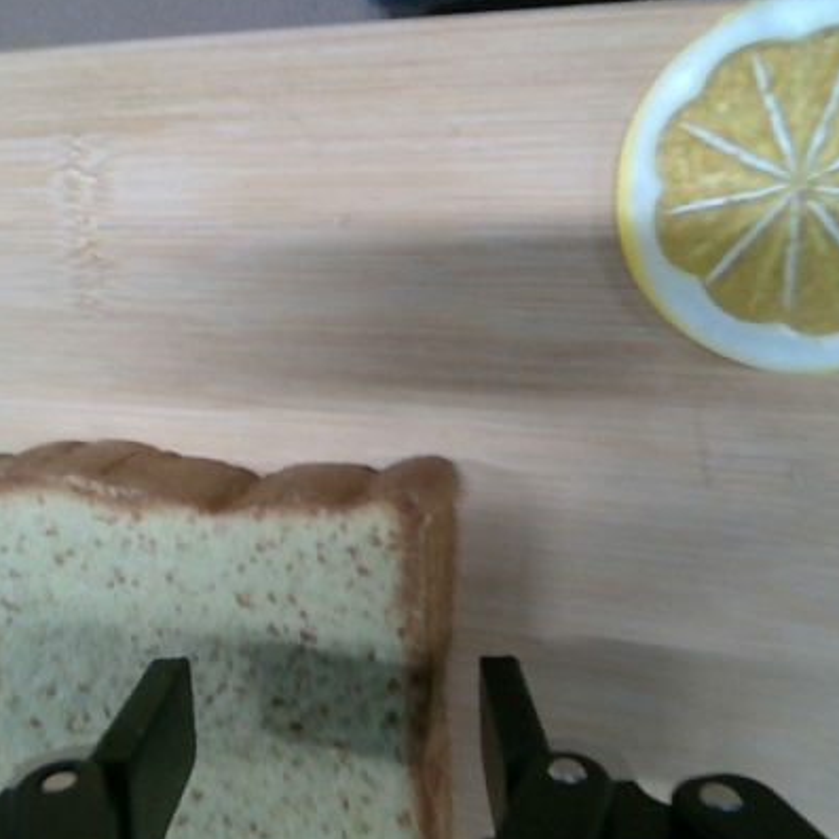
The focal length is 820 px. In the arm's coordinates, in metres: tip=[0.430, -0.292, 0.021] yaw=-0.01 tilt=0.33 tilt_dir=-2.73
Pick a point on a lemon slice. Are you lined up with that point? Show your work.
Lemon slice: at (821, 176)
Spot straight below the gripper: (335, 692)
Gap right in the image ≈ 0.080 m
Gap up in the image ≈ 0.100 m
Image right, in the arm's axes = (cos(yaw), sin(yaw)) = (cos(-0.01), sin(-0.01)) = (1.000, -0.010)
Image up, in the arm's axes = (-sin(yaw), cos(yaw)) = (0.010, 1.000)
Move = gap right × image right + gap up × image up = 0.080 × (1.000, -0.010) + 0.100 × (0.010, 1.000) = (0.081, 0.099) m
New position = tip + move = (0.430, -0.292) + (0.081, 0.099) = (0.511, -0.193) m
Distance to move = √(0.081² + 0.099²) = 0.128 m
Lined up (within 0.02 m)? 0.128 ≥ 0.02, so no
